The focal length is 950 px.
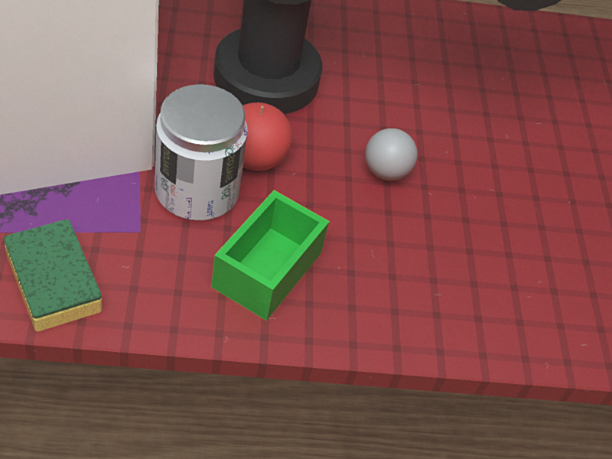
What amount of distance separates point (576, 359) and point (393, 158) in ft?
0.91

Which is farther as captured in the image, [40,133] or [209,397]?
[209,397]

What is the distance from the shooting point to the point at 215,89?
93.9 centimetres

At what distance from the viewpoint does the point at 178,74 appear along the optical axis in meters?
1.11

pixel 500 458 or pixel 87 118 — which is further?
pixel 500 458

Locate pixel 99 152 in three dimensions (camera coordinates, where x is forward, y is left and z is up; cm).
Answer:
(96.9, 20.9, 7.8)

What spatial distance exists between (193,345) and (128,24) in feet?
0.98

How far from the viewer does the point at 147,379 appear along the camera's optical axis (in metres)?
1.74

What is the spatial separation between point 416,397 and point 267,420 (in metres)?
0.29

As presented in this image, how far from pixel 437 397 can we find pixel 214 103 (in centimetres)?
103.2

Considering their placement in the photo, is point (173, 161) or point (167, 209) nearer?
point (173, 161)

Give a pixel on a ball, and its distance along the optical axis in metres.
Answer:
(391, 154), 1.012 metres

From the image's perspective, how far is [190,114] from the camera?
91.3cm

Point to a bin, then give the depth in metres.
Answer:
(268, 255), 0.963 metres

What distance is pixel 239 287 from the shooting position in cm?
90.5

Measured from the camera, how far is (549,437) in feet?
5.84

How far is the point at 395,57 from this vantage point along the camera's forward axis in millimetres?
1188

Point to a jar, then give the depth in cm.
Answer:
(200, 151), 90.1 cm

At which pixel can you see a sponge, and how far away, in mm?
(53, 275), 881 mm

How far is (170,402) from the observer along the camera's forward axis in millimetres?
1713

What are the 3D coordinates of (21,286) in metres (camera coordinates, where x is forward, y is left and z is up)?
(0.870, 0.259, -0.052)
